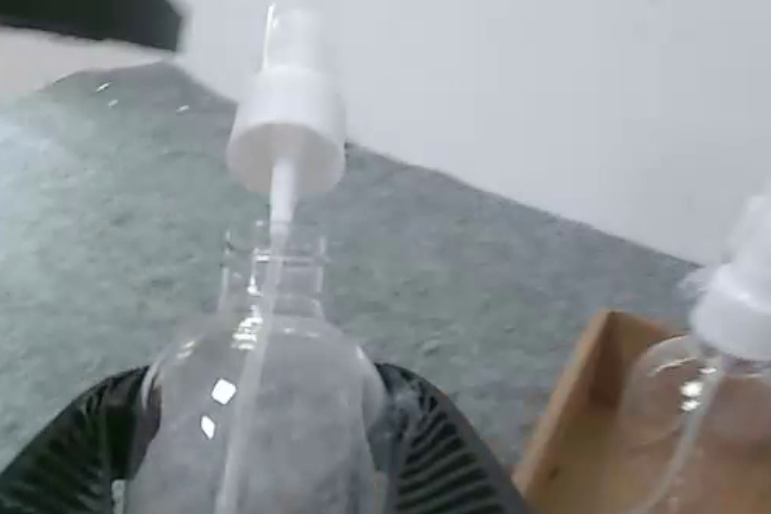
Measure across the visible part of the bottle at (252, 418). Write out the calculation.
Actual size ≈ 3.8 cm
Edges: (140, 414), (373, 424)
Size in pixels = sqrt((373 - 140)^2 + (424 - 414)^2) = 233 px
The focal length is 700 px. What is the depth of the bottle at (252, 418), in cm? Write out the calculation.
Distance = focal length * actual size / size in pixels = 700 * 3.8 / 233 = 11.4 cm
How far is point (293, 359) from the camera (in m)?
0.113
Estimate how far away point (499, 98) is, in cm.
49.0
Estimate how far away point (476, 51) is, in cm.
48.8
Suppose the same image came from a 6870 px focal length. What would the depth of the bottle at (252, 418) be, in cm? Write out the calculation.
Distance = focal length * actual size / size in pixels = 6870 * 3.8 / 233 = 112.0 cm
